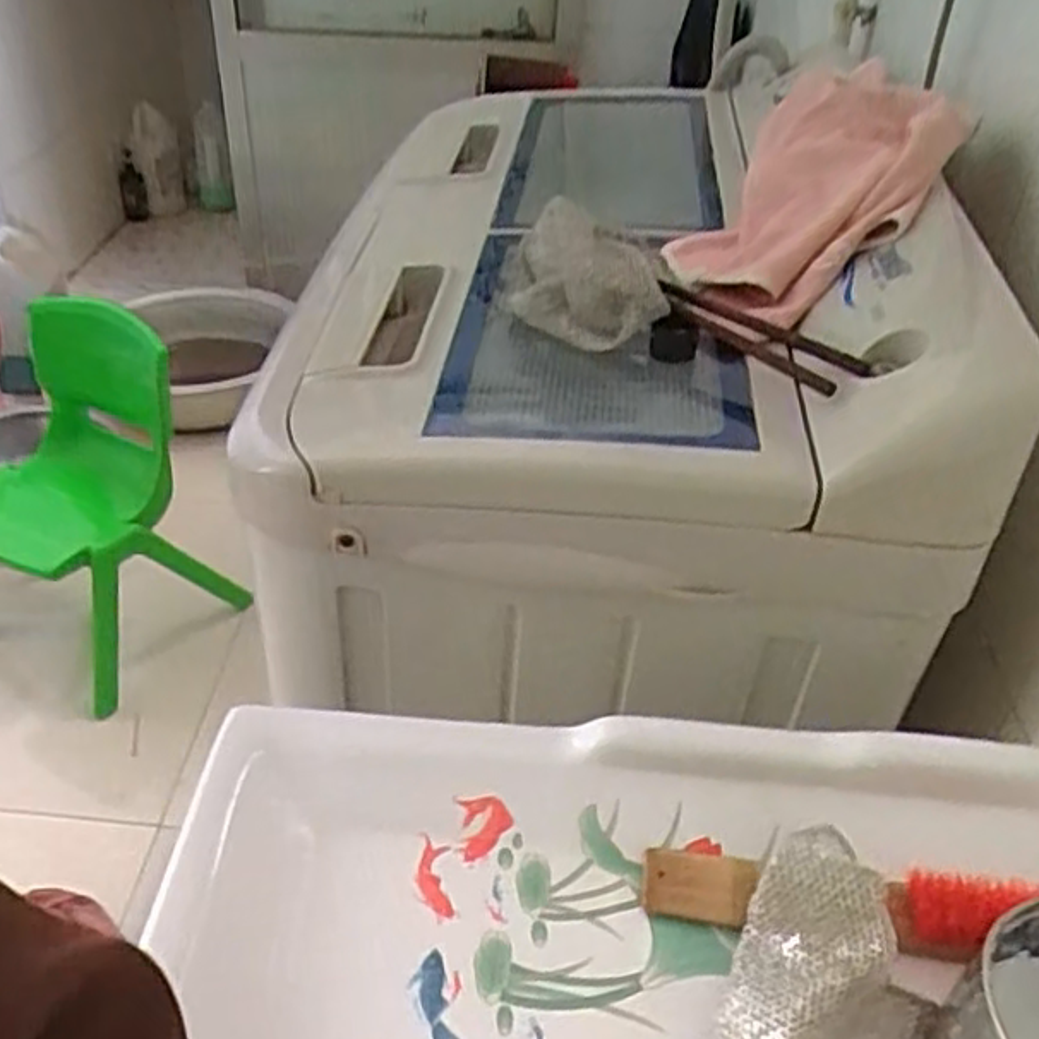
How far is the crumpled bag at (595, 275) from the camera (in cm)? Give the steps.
Opposite edges: (527, 230), (668, 314)
Actual span ≈ 10.3 cm
Span in pixels = sqrt((668 - 527)^2 + (314 - 230)^2) = 164 px
Focal length ≈ 1020 px
Distance from the camera = focal length * actual span / span in pixels = 1020 * 10.3 / 164 = 64.1 cm
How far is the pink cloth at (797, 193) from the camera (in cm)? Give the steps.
Opposite edges: (907, 85), (737, 304)
Actual span ≈ 18.6 cm
Span in pixels = sqrt((907 - 737)^2 + (304 - 85)^2) = 277 px
Distance from the camera = focal length * actual span / span in pixels = 1020 * 18.6 / 277 = 68.5 cm
